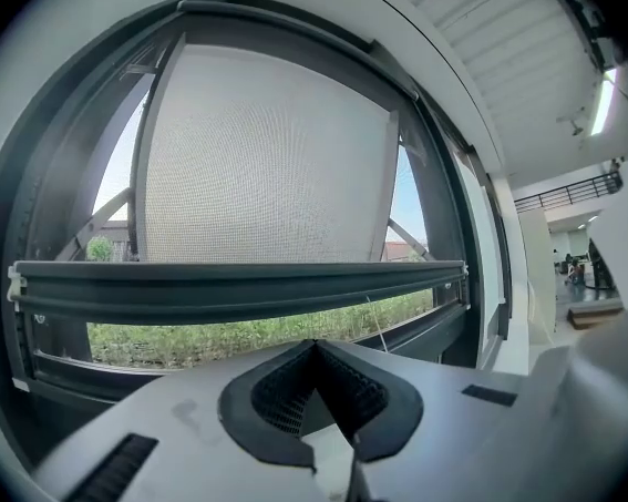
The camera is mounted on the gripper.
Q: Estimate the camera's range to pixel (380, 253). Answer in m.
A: ~0.640m
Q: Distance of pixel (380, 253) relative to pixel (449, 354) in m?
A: ~0.432m
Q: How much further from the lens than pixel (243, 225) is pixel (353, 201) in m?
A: ~0.148m
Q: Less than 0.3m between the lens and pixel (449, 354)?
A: No
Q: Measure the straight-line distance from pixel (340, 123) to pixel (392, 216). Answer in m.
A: ~0.387m
